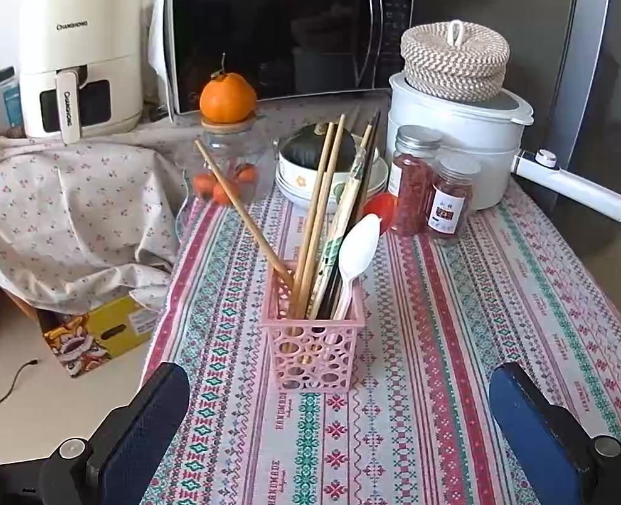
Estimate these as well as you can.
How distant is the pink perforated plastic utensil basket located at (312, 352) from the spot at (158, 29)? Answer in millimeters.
Estimated: 551 millimeters.
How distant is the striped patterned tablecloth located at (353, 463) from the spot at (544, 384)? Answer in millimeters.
Estimated: 214 millimeters.
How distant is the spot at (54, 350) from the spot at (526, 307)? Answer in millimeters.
Estimated: 790 millimeters.
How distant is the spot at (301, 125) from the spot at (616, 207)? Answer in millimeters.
Estimated: 584 millimeters.
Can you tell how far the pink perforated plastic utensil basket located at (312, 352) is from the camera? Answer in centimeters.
30.1 centimeters, roughly.
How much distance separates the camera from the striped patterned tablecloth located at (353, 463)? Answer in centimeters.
Maybe 28.0 centimeters.
